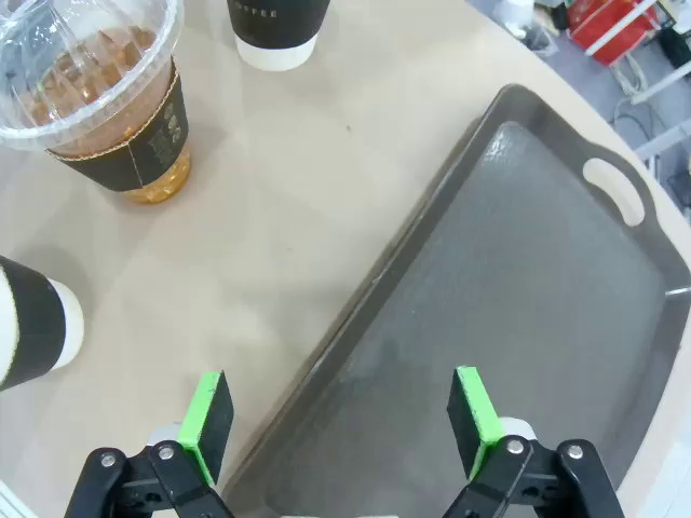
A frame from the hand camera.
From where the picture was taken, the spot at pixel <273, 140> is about 25.6 cm away.
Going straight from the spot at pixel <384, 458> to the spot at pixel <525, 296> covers 15.6 cm.
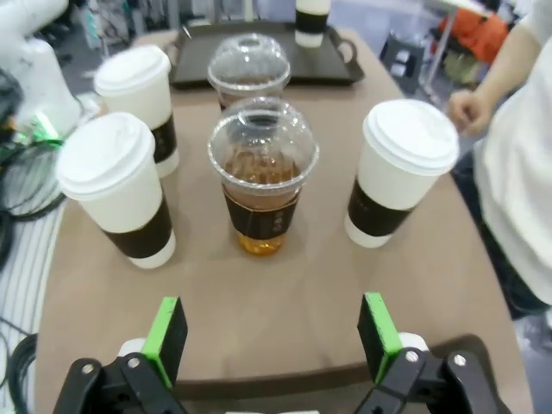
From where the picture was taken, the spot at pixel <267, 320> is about 31.2 cm away.
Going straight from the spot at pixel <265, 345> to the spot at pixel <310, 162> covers 18.6 cm.
